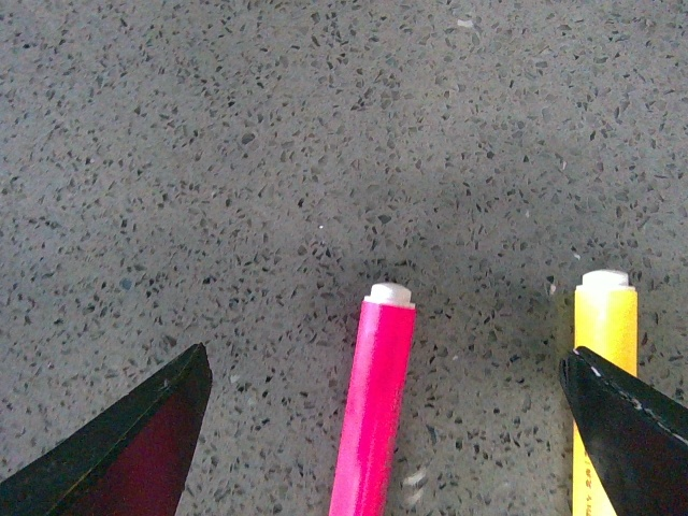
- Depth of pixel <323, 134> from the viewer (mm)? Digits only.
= 138
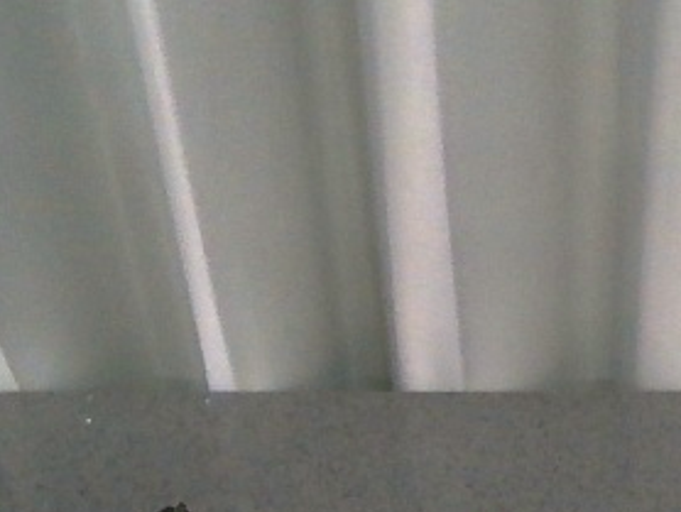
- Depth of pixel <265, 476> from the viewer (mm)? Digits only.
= 587
